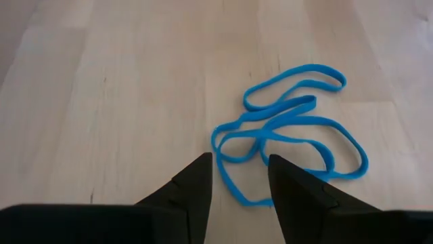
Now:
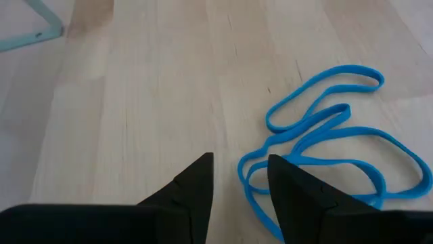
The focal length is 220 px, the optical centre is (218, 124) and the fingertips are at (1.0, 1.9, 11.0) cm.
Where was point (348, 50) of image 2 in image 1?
[321, 53]
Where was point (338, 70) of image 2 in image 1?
[311, 67]
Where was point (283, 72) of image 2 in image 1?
[264, 61]
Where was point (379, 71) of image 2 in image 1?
[343, 75]
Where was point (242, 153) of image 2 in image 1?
[217, 123]
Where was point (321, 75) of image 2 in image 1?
[296, 69]
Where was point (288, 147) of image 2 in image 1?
[259, 124]
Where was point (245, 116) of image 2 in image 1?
[225, 94]
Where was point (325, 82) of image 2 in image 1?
[299, 76]
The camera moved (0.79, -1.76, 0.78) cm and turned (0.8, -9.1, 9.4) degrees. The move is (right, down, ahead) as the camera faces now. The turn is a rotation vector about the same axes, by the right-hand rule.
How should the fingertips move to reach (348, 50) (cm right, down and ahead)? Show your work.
In image 1: (321, 53)
Lens distortion: small
With the camera's turn undone = (321, 53) rotated by (-0.8, 9.1, -9.4) degrees = (352, 30)
Shift in y = 30 - 50 = -20 px
Pixels from centre = 30 - 124 = -94 px
Depth = (focal length × move down - pixels from centre × move ahead) / shift = (220 × (-1.76) - (-94) × 0.78) / (-20) = (-387.2 - (-73.32)) / (-20) = -313.88 / (-20) = 15.7 cm
Right of the camera = (x - centre x) × depth / focal length = (348 - 218) × 15.7 / 220 = 9.3 cm
Down from the camera = (y - centre y) × depth / focal length = (50 - 124) × 15.7 / 220 = -5.3 cm
Offset = (right, down, depth) - fingertips = (9.3, -5.3, 15.7) - (1.0, 1.9, 11.0) = (8.3, -7.2, 4.7) cm
Between the fingers? no
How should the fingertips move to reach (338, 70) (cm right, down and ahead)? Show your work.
In image 1: (311, 67)
Lens distortion: small
With the camera's turn undone = (311, 67) rotated by (-0.8, 9.1, -9.4) degrees = (343, 47)
Shift in y = 47 - 70 = -23 px
Pixels from centre = 47 - 124 = -77 px
Depth = (focal length × move down - pixels from centre × move ahead) / shift = (220 × (-1.76) - (-77) × 0.78) / (-23) = (-387.2 - (-60.06)) / (-23) = -327.14 / (-23) = 14.2 cm
Right of the camera = (x - centre x) × depth / focal length = (338 - 218) × 14.2 / 220 = 7.7 cm
Down from the camera = (y - centre y) × depth / focal length = (70 - 124) × 14.2 / 220 = -3.5 cm
Offset = (right, down, depth) - fingertips = (7.7, -3.5, 14.2) - (1.0, 1.9, 11.0) = (6.7, -5.4, 3.2) cm
Between the fingers? no
